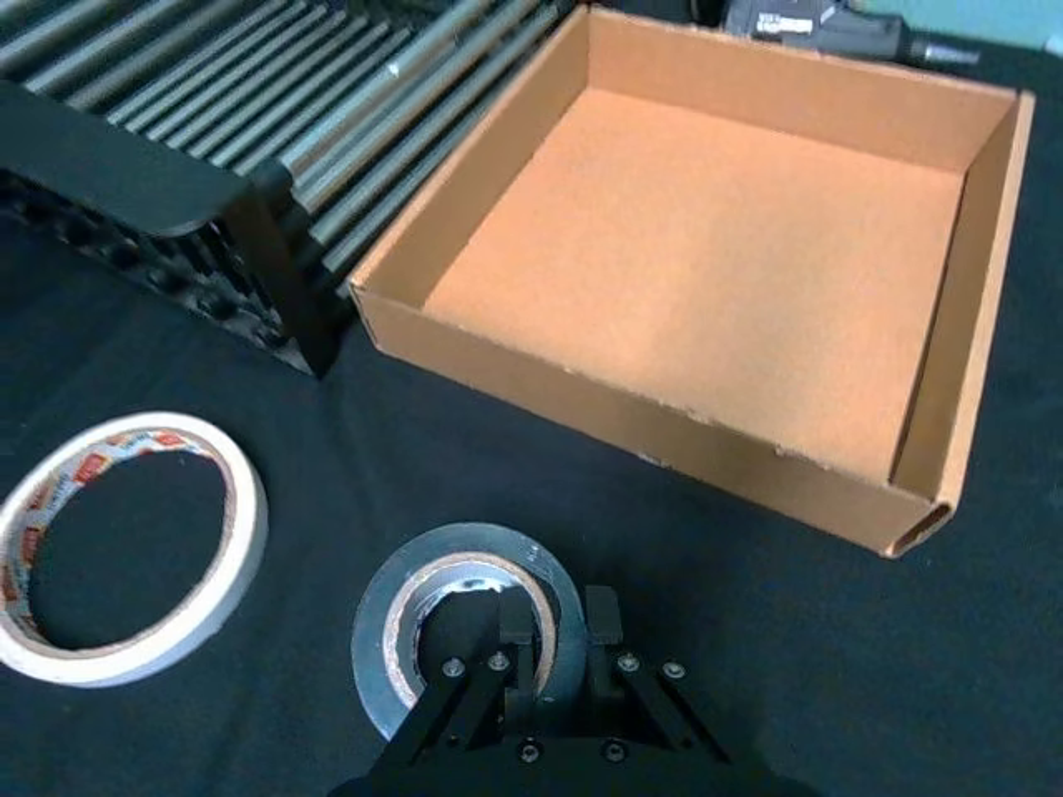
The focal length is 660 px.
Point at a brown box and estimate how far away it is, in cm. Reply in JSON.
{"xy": [631, 415], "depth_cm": 21.0}
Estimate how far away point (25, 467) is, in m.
0.24
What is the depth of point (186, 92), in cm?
35.4
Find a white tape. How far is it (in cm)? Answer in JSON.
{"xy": [125, 548], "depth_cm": 22.4}
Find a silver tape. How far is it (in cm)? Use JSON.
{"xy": [434, 573], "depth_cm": 18.7}
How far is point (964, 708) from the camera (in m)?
0.18
